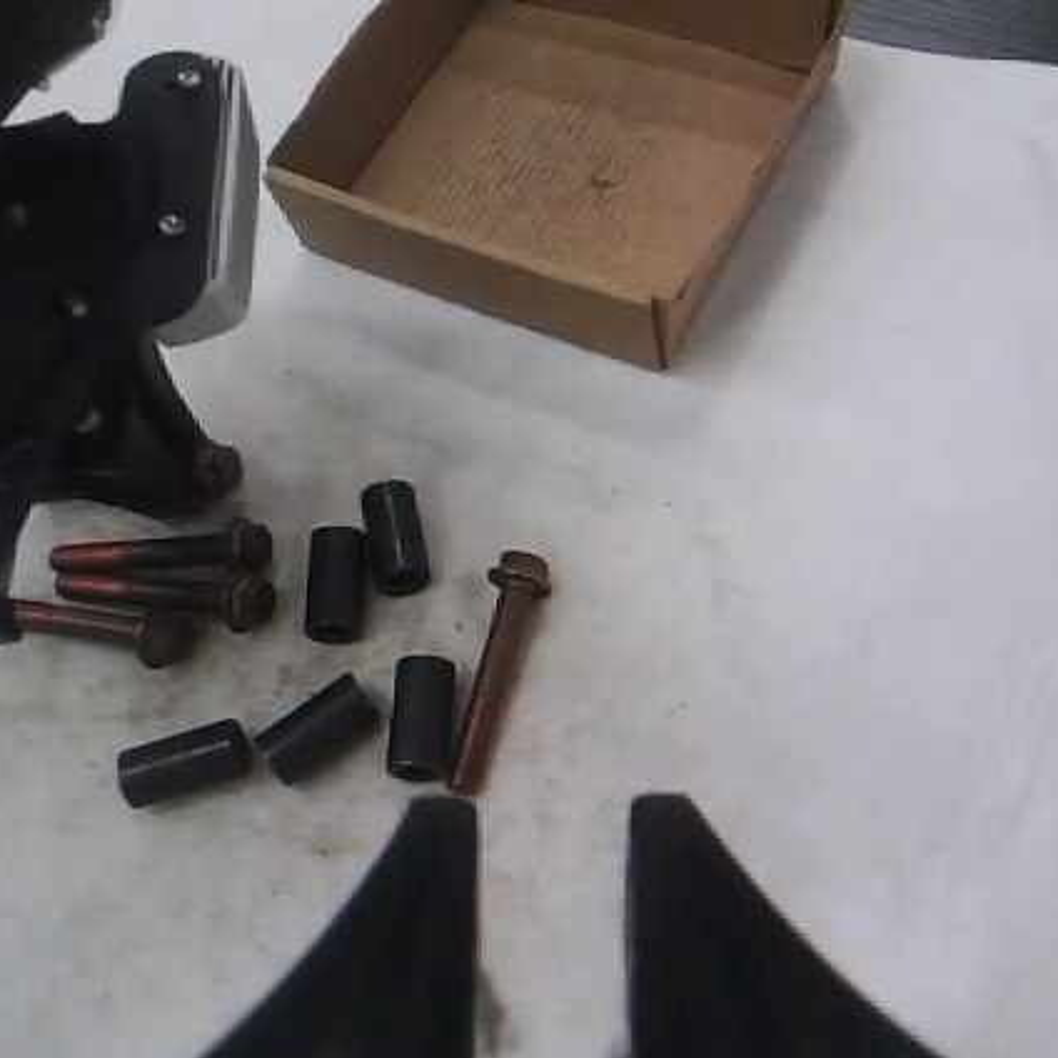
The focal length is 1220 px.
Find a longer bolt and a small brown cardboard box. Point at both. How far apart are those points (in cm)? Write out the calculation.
Longer bolt: pixel (520, 575), depth ~ 37.1 cm
Small brown cardboard box: pixel (547, 163), depth ~ 46.2 cm
Offset across the image ~ 15.3 cm
Depth offset = 46.2 - 37.1 = 9.1 cm
Total distance = sqrt(offset across the image**2 + depth offset**2) = sqrt(15.3**2 + 9.1**2) = 17.8 cm
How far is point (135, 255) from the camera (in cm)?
27.3
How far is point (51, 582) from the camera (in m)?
0.409
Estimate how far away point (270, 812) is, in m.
0.362
